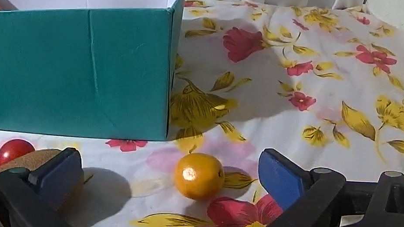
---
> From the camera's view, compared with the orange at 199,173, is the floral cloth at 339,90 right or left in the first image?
Right
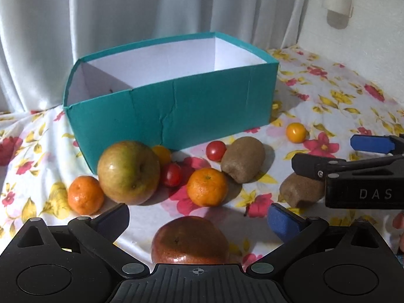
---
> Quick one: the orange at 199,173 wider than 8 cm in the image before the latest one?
No
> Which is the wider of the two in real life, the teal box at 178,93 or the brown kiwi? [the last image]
The teal box
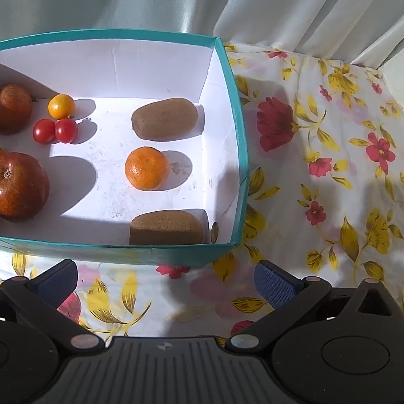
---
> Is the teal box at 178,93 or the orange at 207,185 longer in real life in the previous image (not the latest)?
The teal box
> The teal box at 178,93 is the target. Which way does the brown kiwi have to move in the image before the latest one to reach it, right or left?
Left
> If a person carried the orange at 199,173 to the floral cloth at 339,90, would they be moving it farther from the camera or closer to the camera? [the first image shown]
Farther
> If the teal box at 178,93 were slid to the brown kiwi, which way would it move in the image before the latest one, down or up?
Down
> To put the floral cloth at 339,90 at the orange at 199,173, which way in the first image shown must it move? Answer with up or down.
Down
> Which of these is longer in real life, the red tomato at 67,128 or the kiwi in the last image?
The kiwi
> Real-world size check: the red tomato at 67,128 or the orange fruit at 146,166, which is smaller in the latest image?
The red tomato
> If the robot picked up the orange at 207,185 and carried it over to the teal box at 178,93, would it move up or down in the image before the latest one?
Up
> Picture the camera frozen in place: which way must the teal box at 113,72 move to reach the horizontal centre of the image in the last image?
Right
